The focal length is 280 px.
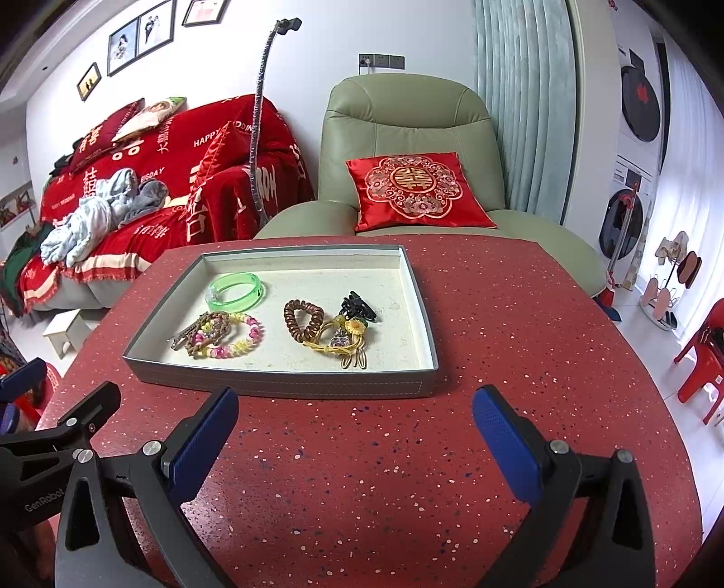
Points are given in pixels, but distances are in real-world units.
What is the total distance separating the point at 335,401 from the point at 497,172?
1188mm

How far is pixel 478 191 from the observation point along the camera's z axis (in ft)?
3.191

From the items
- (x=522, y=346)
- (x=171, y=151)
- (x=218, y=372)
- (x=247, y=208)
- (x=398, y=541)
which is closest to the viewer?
(x=398, y=541)

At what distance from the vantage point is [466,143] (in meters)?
0.940

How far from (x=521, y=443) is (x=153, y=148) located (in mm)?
1853

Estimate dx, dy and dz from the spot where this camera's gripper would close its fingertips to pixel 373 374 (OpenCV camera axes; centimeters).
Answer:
(1.2, 1.0, 6.7)

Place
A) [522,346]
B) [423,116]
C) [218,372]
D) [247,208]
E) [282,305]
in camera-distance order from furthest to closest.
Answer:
[423,116]
[247,208]
[282,305]
[522,346]
[218,372]

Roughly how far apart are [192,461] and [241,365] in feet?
0.609

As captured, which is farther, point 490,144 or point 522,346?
point 490,144

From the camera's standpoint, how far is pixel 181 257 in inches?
17.76

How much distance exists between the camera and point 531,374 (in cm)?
22.7

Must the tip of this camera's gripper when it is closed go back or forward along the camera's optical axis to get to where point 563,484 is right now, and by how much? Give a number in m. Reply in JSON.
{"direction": "back", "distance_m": 0.083}

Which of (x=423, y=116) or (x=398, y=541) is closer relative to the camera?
(x=398, y=541)

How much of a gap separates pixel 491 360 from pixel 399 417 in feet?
0.367

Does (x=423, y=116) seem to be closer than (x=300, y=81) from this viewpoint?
Yes

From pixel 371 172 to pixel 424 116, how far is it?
41.6 centimetres

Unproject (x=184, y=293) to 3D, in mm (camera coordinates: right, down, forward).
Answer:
(-224, -21, 319)

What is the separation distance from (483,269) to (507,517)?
335 mm

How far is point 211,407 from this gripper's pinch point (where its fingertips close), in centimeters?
6.7

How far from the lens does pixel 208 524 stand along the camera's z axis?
0.420 feet

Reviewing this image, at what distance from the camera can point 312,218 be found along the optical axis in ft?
2.383

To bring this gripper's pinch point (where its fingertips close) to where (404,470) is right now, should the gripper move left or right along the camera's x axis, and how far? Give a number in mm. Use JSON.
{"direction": "right", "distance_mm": 34}

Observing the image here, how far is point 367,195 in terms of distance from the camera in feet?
2.632

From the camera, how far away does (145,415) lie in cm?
19.2

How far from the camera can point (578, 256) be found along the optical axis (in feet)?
1.837

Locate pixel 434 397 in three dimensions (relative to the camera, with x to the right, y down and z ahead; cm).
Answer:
(6.7, 7.4, 21.8)

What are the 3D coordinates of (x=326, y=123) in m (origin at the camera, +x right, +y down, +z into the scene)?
(-0.116, -0.778, 0.976)
